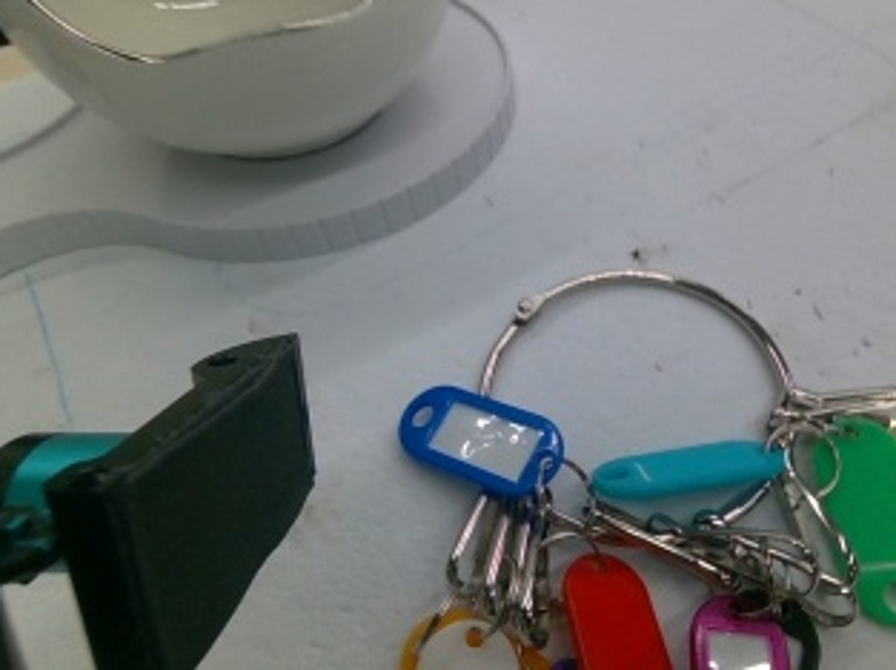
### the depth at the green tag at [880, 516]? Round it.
Around 6 inches.

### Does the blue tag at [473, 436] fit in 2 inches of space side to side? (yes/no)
Yes.

